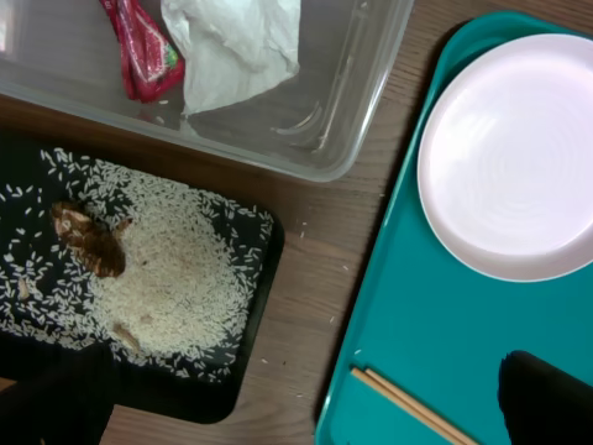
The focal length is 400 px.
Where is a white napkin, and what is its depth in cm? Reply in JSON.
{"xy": [232, 35], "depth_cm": 26.3}
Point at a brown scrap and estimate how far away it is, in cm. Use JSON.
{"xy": [93, 242], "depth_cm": 30.5}
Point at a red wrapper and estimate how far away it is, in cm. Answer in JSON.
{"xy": [153, 66], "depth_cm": 27.7}
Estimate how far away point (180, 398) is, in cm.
34.4
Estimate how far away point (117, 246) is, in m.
0.321
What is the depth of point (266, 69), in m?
0.282
